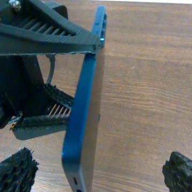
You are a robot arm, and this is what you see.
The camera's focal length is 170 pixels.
Query: From what the wrist cam shows, up or down to be dead-on the slim blue-screened smartphone at <88, 107>?
Result: Up.
